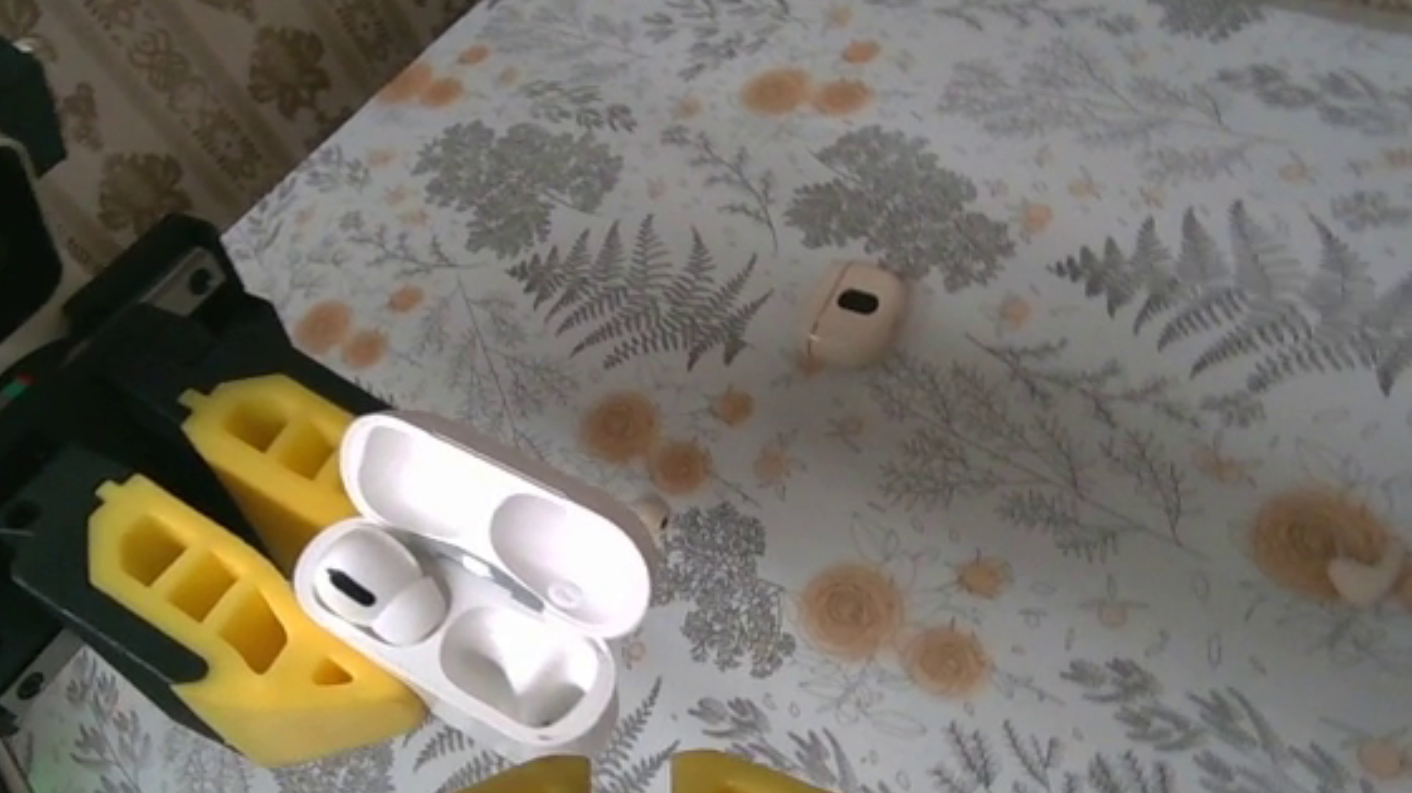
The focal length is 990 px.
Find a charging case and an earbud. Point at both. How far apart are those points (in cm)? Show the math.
Charging case: at (537, 557), depth ≈ 15.8 cm
Earbud: at (373, 587), depth ≈ 15.7 cm
Gap across the image ≈ 2.7 cm
Depth gap = 15.8 - 15.7 = 0.1 cm
Straight-line distance = √(gap across the image² + depth gap²) = √(2.7² + 0.1²) = 2.7 cm
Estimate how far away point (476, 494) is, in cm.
15.8
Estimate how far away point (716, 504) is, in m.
0.449
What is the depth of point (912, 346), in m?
0.461
